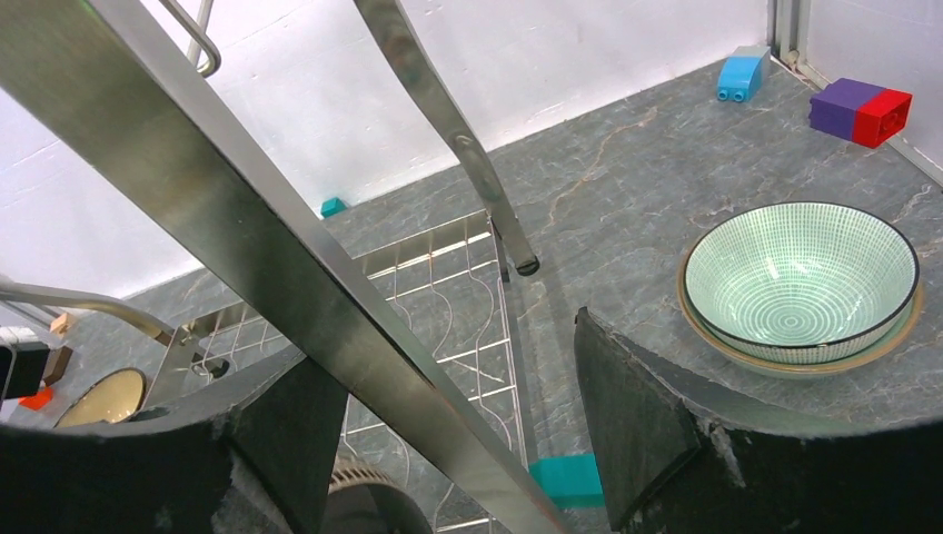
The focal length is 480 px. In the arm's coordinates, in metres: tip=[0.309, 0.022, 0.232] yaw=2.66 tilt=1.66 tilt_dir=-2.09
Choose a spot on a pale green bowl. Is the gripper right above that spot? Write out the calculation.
Pale green bowl: at (803, 269)
Spot straight below the gripper: (612, 528)
Gap right in the image: about 0.158 m
Gap up in the image: about 0.123 m
Image right, in the arm's axes = (cos(yaw), sin(yaw)) = (cos(2.66), sin(2.66)) = (-0.886, 0.463)
Image up, in the arm's axes = (-sin(yaw), cos(yaw)) = (-0.463, -0.886)
Move = gap right * image right + gap up * image up = 0.158 * (-0.886, 0.463) + 0.123 * (-0.463, -0.886) = (-0.197, -0.036) m
Target = tip + move = (0.309, 0.022) + (-0.197, -0.036) = (0.112, -0.014) m
Length of the move = sqrt((-0.197)^2 + (-0.036)^2) = 0.200 m
Lined up (within 0.02 m)? 0.200 >= 0.02, so no
